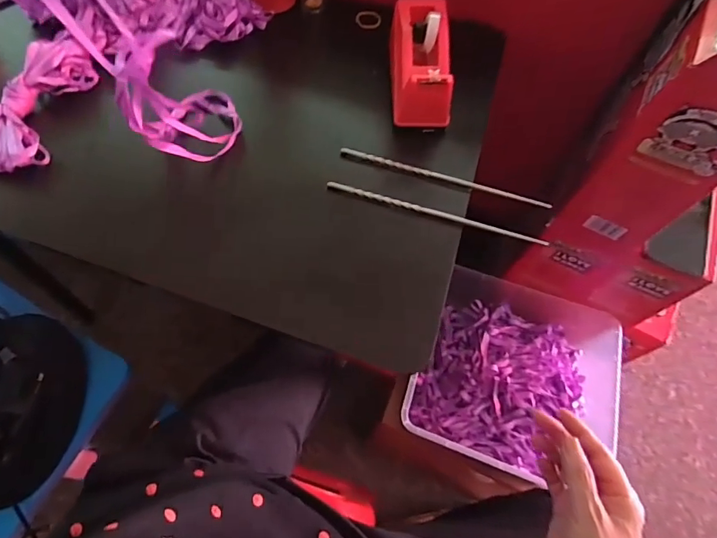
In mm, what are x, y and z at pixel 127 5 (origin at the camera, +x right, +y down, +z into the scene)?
(-316, -360, 568)

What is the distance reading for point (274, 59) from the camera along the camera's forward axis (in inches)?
30.55

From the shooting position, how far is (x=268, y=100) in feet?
2.655

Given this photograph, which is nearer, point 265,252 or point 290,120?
point 265,252

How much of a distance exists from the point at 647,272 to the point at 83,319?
1.270 metres

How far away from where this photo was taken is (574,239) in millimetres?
727

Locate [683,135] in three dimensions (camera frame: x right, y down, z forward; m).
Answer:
(0.324, -0.140, 0.515)

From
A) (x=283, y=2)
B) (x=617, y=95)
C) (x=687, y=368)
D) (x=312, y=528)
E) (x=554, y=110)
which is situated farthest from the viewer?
(x=687, y=368)

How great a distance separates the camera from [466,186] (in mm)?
505

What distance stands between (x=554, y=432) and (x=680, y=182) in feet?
1.029

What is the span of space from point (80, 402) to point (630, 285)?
0.876 metres

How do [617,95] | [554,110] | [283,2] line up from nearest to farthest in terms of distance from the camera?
1. [283,2]
2. [617,95]
3. [554,110]

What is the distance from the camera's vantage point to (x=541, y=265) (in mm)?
813

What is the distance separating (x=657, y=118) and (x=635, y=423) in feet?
3.286

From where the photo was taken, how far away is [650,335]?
1014mm

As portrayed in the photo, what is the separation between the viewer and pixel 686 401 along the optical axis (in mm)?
1306

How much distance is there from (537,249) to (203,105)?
0.556 m

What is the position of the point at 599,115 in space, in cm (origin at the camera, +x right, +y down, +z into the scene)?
(34.6, -22.9, 72.3)

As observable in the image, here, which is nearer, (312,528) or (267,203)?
(312,528)

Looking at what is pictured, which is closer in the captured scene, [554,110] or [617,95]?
[617,95]

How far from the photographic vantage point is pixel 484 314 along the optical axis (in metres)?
0.889

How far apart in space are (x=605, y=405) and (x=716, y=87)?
52.4cm

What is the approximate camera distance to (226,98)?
53.4 centimetres
